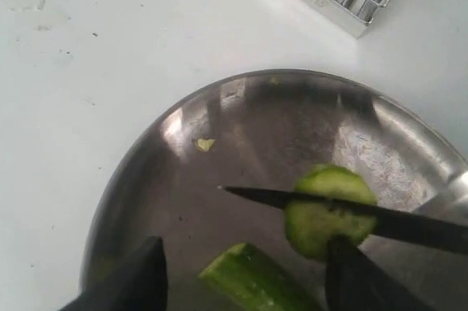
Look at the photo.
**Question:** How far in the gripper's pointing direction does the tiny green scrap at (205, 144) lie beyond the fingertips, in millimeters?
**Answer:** Approx. 111 millimeters.

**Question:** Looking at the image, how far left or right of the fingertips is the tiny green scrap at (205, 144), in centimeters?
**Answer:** Estimate: 2.3 centimeters left.

